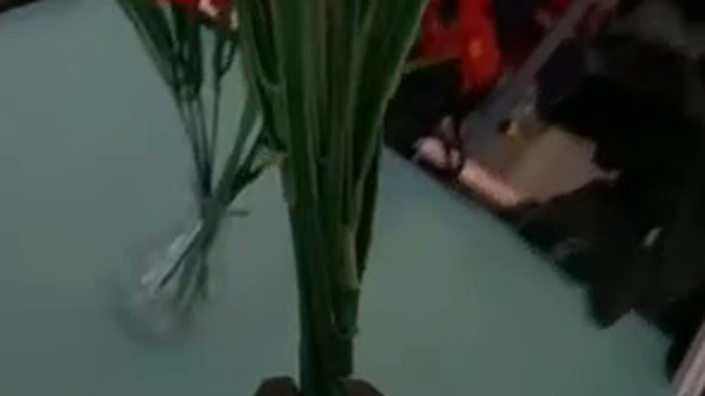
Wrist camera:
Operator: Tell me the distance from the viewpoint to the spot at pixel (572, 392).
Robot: 69.3cm
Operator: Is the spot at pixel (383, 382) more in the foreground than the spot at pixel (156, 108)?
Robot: yep
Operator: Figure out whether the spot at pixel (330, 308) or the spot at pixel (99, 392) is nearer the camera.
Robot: the spot at pixel (330, 308)
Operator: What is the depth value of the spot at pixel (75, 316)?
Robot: 43.7cm
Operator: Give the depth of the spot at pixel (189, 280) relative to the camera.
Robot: 46.6cm
